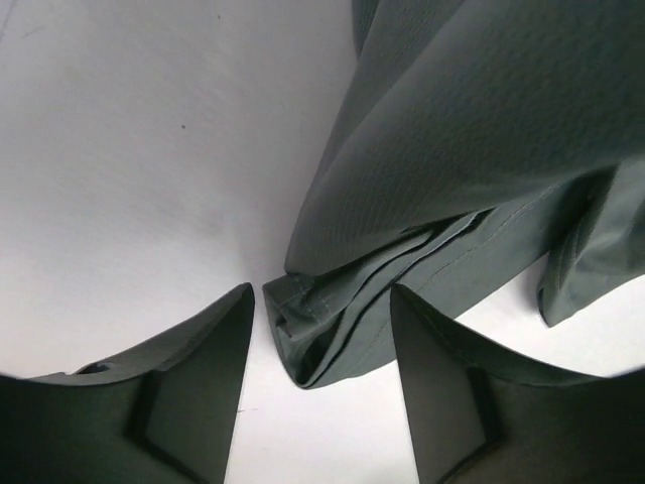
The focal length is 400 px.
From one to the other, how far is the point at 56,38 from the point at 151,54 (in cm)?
2.7

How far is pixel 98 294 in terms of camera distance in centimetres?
17.9

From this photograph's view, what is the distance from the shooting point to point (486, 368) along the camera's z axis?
0.239 feet

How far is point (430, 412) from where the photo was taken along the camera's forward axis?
0.311ft

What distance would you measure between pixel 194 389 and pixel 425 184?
0.07 m

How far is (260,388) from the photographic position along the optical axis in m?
0.24

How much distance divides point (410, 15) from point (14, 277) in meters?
0.18

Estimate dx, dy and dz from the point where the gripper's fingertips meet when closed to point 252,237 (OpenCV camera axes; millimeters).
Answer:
(-30, -22, 24)

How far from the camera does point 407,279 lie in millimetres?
193

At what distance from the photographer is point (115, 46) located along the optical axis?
12.4 centimetres

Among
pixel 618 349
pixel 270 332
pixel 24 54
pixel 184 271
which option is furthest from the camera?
pixel 618 349

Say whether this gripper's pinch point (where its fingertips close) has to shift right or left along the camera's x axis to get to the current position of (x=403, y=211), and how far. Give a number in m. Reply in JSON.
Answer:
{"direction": "right", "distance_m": 0.022}

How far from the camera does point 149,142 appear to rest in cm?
14.3

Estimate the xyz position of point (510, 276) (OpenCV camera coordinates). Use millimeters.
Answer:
(97, 15, 206)

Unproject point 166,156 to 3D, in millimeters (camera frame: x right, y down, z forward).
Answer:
(-59, -34, 147)

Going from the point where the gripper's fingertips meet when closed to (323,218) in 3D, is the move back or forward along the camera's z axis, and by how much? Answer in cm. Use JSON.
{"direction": "back", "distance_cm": 2.2}

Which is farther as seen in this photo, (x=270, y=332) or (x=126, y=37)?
(x=270, y=332)

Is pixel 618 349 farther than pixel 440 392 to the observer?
Yes

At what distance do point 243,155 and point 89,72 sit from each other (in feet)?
0.18

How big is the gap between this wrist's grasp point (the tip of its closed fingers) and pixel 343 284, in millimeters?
32

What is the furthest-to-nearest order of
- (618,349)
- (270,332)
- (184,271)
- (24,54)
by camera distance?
(618,349), (270,332), (184,271), (24,54)

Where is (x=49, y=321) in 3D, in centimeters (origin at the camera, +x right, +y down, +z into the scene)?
(-13.0, 3.4, 18.4)

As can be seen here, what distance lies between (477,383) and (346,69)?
0.11 metres

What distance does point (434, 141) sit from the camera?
8.9 cm

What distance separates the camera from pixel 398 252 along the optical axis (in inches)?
6.94

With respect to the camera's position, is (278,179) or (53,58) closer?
(53,58)

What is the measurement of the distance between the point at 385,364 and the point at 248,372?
0.261 ft
